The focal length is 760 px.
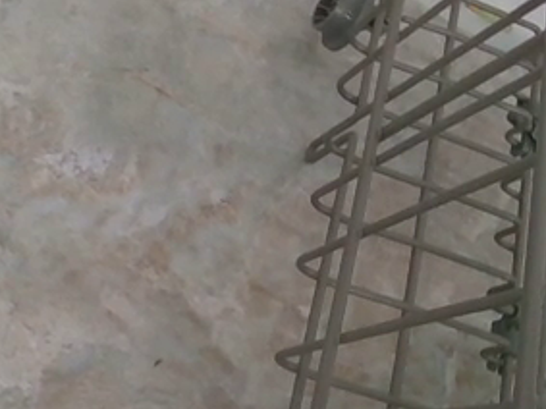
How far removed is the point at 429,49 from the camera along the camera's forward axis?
0.437 metres

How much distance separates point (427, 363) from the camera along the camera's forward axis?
0.367 m

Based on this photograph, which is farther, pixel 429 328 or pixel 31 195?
pixel 429 328

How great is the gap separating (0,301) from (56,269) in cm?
2.5

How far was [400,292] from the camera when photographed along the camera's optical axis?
37.2cm

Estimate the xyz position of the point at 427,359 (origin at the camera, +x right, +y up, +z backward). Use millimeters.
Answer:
(73, -74, -368)

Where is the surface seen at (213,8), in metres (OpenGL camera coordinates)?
(-0.030, 0.095, -0.369)

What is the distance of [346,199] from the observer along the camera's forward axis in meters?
0.372

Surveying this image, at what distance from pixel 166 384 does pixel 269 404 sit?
47 mm

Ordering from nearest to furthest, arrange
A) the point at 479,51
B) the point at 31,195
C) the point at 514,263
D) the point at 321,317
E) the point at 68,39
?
the point at 31,195 < the point at 68,39 < the point at 321,317 < the point at 514,263 < the point at 479,51

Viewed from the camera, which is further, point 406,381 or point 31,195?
point 406,381

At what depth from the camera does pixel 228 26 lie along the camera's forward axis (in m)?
0.371

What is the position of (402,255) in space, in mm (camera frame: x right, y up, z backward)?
(63, -25, -381)

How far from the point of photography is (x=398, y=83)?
40.3 centimetres

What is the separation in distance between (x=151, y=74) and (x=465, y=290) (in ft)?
0.629

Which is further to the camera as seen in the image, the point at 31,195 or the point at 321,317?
the point at 321,317

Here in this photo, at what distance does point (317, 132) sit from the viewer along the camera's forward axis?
37.9 cm

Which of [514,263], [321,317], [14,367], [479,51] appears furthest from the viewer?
[479,51]

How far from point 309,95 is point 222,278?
0.112 m

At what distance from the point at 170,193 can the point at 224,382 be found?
0.083 metres

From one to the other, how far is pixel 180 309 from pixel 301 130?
11.5 centimetres

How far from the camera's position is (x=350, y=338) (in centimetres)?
33.3

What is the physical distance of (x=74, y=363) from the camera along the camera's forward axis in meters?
0.279
